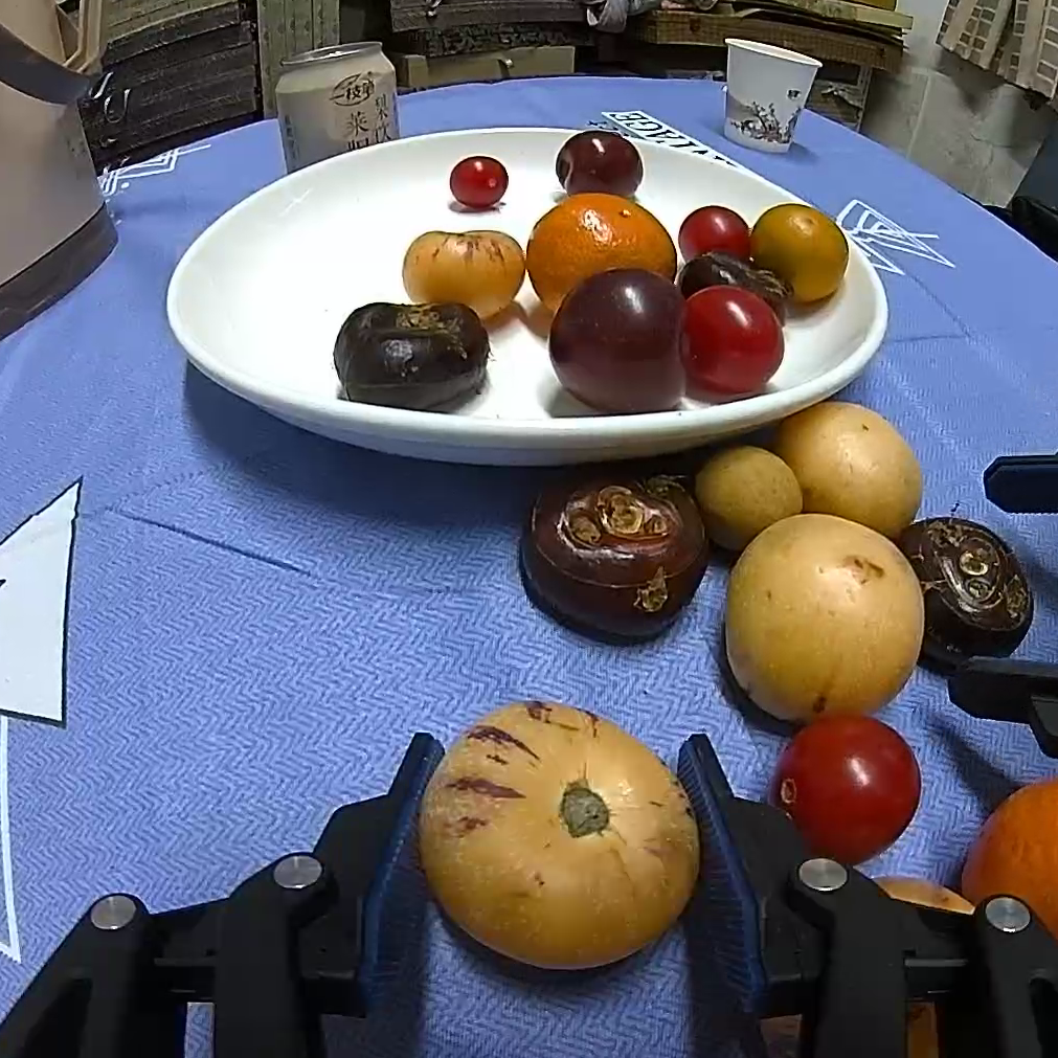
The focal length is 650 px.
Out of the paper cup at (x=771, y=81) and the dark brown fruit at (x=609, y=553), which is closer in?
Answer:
The dark brown fruit.
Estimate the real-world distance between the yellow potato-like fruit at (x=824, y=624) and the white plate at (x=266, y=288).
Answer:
223mm.
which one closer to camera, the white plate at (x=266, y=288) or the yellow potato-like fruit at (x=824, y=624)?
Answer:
The yellow potato-like fruit.
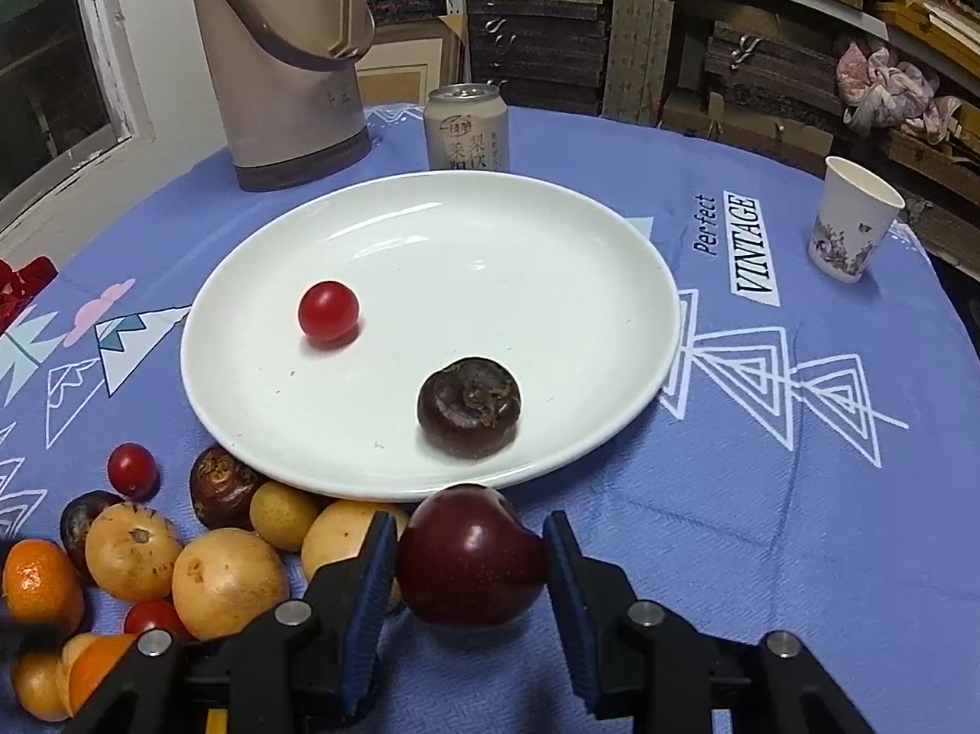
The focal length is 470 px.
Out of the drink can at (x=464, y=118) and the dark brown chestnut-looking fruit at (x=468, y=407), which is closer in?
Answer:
The dark brown chestnut-looking fruit.
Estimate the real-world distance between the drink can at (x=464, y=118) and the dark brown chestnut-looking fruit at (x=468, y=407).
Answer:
233mm.
